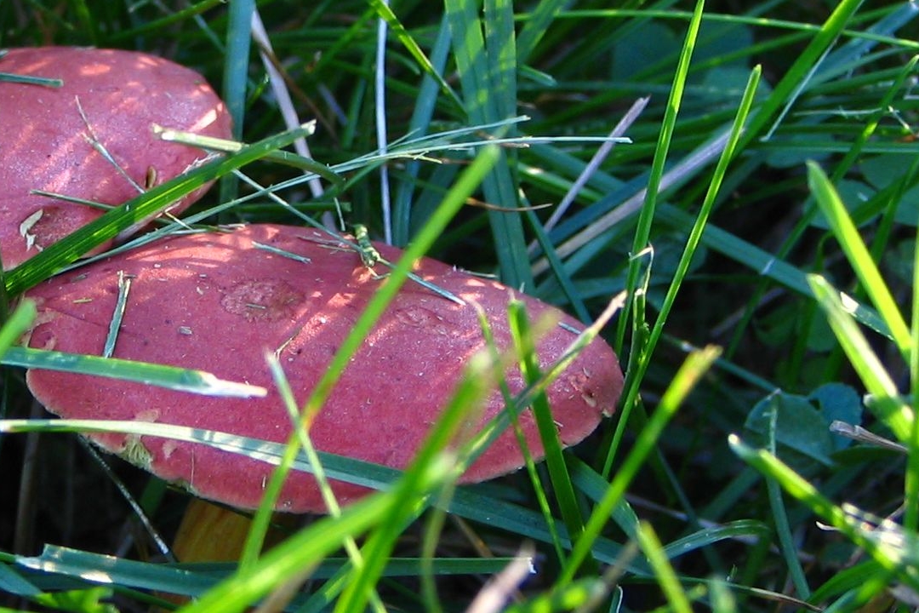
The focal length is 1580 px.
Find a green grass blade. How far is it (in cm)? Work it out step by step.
Position in the image: (640, 454)
Edges: (557, 582), (710, 346)
Span in the image = √((710 - 557)² + (582 - 346)²) = 281 px
Actual span ≈ 4.1 cm
Distance = focal length × actual span / span in the image = 1580 × 4.1 / 281 = 23.1 cm
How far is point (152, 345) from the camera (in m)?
0.31
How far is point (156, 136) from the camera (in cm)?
34.2
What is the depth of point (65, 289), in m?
0.32
